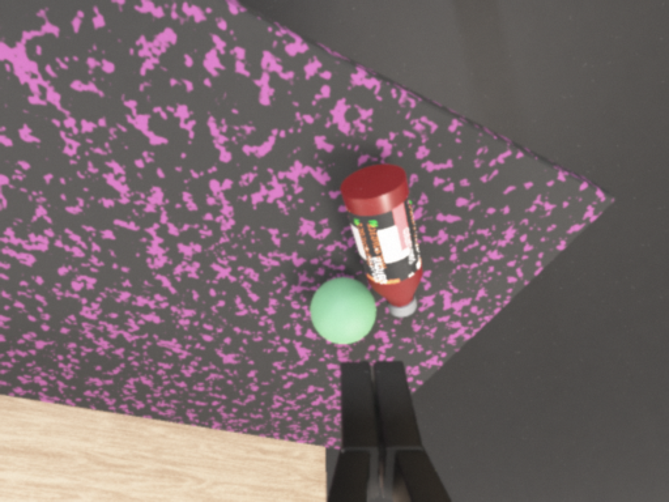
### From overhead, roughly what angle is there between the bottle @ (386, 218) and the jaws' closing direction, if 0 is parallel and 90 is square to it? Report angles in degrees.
76

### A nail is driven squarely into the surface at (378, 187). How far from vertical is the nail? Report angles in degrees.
90

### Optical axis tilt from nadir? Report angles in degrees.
38

